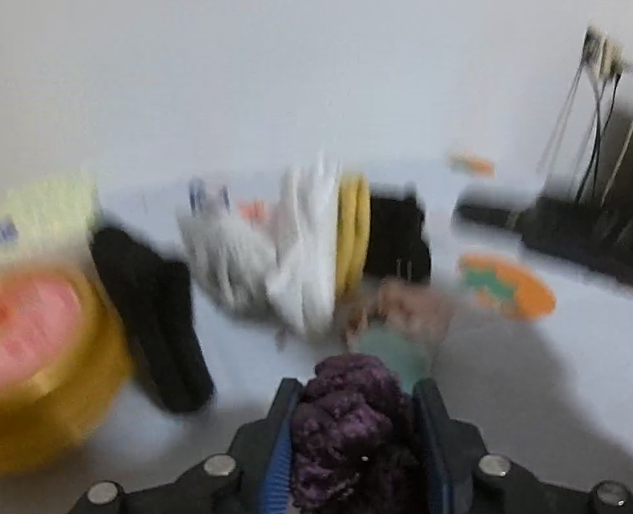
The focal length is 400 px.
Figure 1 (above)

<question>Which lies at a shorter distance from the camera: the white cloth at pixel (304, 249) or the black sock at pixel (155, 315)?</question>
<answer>black sock</answer>
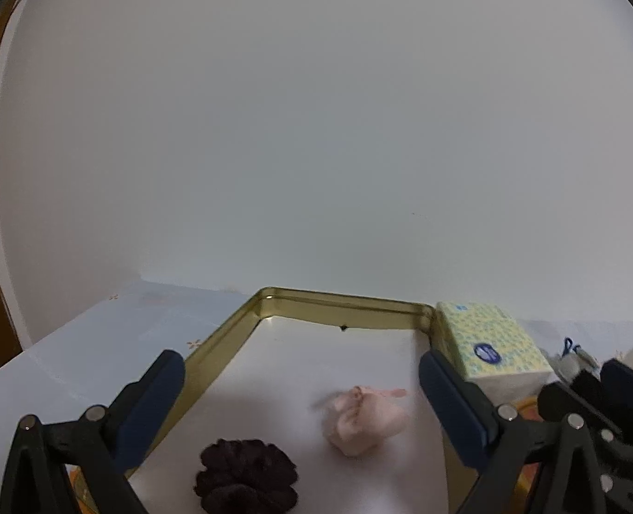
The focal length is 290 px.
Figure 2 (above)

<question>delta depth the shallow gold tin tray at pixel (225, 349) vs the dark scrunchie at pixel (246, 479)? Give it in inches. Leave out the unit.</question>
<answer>5.0</answer>
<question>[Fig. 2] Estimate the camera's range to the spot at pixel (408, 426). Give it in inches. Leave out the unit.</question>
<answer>6.9</answer>
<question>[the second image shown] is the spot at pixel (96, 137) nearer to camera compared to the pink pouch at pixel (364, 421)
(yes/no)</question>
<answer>No</answer>
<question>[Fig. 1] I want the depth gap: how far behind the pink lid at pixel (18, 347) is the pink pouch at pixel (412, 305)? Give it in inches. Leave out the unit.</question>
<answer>2.9</answer>
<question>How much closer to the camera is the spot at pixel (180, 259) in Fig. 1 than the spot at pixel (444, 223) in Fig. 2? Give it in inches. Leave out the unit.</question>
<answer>6.9</answer>
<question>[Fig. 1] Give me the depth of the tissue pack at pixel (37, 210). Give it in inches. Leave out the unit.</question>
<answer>8.3</answer>
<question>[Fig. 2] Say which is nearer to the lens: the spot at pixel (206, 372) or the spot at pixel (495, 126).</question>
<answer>spot at pixel (206, 372)</answer>
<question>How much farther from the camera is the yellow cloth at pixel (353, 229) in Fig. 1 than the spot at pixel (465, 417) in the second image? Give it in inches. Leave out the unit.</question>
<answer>6.8</answer>
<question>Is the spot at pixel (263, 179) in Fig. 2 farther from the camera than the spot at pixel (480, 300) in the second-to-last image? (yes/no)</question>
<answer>Yes</answer>
